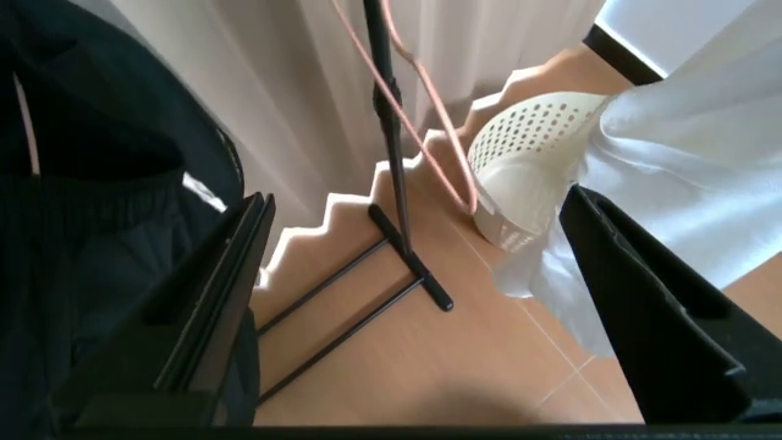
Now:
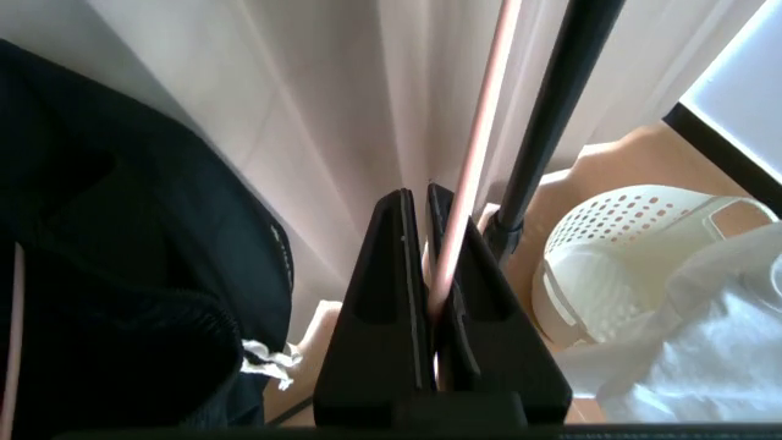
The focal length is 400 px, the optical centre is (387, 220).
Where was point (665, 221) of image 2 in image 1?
[575, 126]
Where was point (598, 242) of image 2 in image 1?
[526, 154]
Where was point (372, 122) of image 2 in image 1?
[297, 39]
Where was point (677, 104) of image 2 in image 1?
[594, 26]
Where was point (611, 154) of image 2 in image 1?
[539, 78]
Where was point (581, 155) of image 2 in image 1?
[511, 80]
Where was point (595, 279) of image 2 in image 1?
[525, 187]
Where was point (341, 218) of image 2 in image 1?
[286, 138]
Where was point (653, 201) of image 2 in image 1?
[562, 107]
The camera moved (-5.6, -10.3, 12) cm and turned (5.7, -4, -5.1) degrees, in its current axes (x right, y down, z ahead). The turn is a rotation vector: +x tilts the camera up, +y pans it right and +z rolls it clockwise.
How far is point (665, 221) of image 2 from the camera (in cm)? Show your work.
Same point in image 1: (575, 126)
Lens distortion: small
Corrected for the turn = (575, 126) rotated by (-5.7, 4, 5.1) degrees = (613, 183)
Disparity in x = 613 - 665 = -52 px
Pixels from centre = 613 - 387 = 226 px
Depth = (focal length * move right - pixels from centre * move ahead) / disparity = (400 * (-5.6) - 226 * 12) / (-52) = (-2240 - 2712) / (-52) = -4952 / (-52) = 95.2 cm
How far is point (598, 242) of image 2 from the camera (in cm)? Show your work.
Same point in image 1: (526, 154)
Lens distortion: small
Corrected for the turn = (526, 154) rotated by (-5.7, 4, 5.1) degrees = (560, 207)
Disparity in x = 560 - 598 = -38 px
Pixels from centre = 560 - 387 = 173 px
Depth = (focal length * move right - pixels from centre * move ahead) / disparity = (400 * (-5.6) - 173 * 12) / (-38) = (-2240 - 2076) / (-38) = -4316 / (-38) = 113.6 cm
